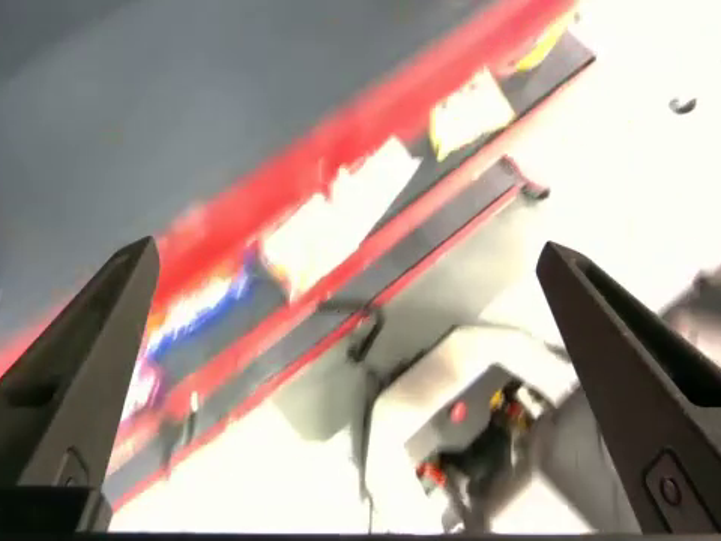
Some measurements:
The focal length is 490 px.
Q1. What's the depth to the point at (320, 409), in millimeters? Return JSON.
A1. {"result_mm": 1148}

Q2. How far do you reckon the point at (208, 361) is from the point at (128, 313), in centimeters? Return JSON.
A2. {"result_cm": 56.8}

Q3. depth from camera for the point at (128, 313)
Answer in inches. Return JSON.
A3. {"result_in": 4.1}

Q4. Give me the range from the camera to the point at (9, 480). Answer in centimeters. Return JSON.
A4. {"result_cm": 6.2}

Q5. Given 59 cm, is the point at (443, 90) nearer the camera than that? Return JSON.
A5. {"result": true}

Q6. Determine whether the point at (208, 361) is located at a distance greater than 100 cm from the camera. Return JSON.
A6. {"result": false}

